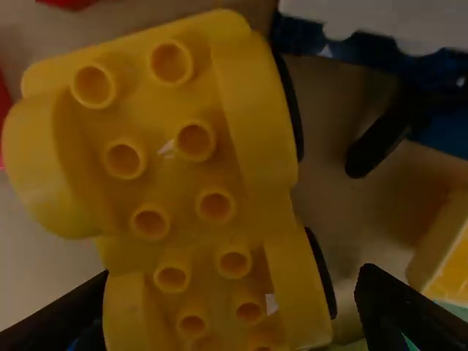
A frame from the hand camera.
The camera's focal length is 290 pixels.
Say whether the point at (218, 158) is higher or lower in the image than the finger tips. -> higher
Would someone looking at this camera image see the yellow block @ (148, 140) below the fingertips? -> no
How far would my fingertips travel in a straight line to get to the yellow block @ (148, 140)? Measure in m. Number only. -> 0.058
